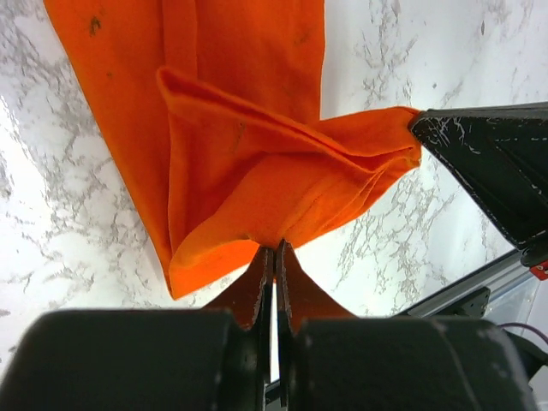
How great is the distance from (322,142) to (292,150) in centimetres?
1.9

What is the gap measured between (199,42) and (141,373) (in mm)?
225

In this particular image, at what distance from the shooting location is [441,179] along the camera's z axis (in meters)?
0.408

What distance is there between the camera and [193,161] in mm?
234

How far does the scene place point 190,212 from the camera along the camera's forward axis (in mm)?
250

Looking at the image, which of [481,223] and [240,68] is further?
[481,223]

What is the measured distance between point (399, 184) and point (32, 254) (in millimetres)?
342

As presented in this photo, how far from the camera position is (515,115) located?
0.493ft

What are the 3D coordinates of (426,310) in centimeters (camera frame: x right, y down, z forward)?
(22.5, 15.7, 50.7)

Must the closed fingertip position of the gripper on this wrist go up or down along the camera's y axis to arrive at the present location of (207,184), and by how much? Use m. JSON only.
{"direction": "up", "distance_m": 0.035}

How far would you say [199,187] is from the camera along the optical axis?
0.797 feet

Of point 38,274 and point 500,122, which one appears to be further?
point 38,274

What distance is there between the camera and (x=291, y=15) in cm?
23.5

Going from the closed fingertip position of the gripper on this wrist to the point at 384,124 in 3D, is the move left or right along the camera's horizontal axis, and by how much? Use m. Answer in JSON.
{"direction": "right", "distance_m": 0.060}

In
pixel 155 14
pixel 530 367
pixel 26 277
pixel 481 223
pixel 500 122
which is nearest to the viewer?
pixel 500 122

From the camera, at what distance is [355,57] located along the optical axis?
11.27 inches

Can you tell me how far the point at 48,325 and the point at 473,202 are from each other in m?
0.521

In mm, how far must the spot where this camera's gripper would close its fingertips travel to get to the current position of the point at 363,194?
66

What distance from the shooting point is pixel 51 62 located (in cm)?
19.1

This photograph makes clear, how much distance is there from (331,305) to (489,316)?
698 mm

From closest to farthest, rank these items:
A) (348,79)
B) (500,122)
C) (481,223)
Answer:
1. (500,122)
2. (348,79)
3. (481,223)

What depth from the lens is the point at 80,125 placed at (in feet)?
0.688

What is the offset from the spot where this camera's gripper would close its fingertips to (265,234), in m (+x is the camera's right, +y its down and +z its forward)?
(-0.004, -0.007, -0.001)

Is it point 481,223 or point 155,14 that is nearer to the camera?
point 155,14

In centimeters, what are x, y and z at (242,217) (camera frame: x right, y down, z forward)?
(-1.7, 0.5, 16.1)

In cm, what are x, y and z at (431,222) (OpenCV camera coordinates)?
(19.8, 2.0, 43.3)

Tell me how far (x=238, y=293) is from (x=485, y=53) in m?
0.409
